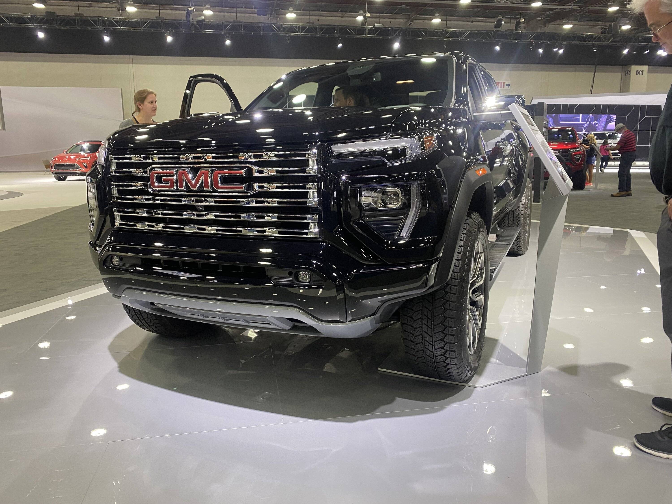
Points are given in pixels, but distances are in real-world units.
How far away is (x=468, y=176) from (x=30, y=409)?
6.90 ft

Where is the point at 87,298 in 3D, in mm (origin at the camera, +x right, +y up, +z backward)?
(-1802, -341, -3795)

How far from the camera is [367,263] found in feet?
6.16

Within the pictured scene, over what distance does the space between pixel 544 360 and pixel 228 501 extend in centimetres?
173

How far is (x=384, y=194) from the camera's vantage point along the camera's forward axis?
1870 mm

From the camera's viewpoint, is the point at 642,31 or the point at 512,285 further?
the point at 642,31

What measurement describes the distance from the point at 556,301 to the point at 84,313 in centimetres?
319

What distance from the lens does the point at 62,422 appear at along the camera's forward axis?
2137 mm

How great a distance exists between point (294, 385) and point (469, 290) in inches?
35.8

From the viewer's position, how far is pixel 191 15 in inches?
626

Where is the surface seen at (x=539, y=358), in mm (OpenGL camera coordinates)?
(980, -513, -2510)

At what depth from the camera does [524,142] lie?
13.8 feet

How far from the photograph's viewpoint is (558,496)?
1643 mm

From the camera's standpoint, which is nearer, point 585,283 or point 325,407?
point 325,407

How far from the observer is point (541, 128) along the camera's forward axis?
4.35 metres

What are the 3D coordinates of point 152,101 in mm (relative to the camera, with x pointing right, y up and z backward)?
(-1624, 1332, -4633)

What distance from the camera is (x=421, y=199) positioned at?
1872 millimetres

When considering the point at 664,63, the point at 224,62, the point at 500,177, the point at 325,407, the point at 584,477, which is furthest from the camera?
the point at 664,63

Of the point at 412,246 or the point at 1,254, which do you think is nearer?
the point at 412,246

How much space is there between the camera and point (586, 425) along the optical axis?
6.69ft

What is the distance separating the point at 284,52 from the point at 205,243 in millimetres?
16302

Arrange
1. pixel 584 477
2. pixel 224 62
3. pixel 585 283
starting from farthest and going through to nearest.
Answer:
pixel 224 62 > pixel 585 283 > pixel 584 477

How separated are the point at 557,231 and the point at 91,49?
58.7ft
